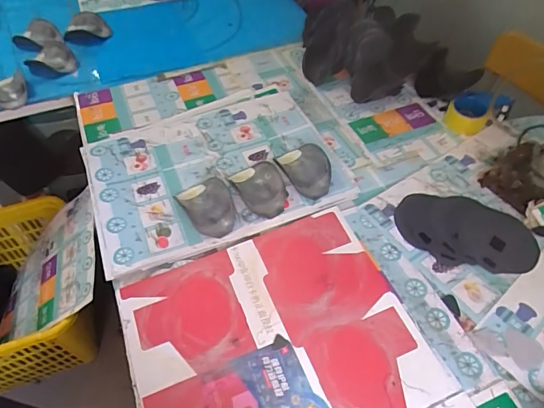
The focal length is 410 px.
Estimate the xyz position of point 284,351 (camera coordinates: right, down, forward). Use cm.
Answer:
(2.1, 24.9, 68.9)

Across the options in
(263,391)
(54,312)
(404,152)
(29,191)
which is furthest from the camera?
(29,191)

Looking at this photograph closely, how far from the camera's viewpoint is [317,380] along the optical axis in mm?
663

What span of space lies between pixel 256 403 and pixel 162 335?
0.20 m

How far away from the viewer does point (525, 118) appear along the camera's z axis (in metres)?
1.14

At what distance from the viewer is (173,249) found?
2.651 ft

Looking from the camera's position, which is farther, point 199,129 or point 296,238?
point 199,129

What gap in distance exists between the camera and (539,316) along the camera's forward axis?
0.74 meters

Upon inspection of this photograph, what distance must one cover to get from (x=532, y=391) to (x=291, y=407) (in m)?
0.40

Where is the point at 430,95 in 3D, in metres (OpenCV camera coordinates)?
(0.460, -0.315, 1.188)

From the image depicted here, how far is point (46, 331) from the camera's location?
1135 mm

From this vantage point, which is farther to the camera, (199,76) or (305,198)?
(199,76)

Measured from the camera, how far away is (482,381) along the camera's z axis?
2.189 feet

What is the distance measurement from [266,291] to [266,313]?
43 millimetres

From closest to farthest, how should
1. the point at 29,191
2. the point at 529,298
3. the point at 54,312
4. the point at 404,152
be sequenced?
the point at 529,298 → the point at 404,152 → the point at 54,312 → the point at 29,191

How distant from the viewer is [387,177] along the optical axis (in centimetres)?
95.7

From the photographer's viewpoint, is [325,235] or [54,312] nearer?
[325,235]

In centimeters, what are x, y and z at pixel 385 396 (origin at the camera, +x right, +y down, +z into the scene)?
(18.1, 30.5, 64.9)

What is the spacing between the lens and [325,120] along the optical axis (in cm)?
111.7

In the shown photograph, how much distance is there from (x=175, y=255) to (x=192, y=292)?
8.5cm

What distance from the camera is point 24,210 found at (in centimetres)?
142.9

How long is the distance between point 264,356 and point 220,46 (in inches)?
43.42

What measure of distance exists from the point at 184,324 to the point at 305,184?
0.40 meters
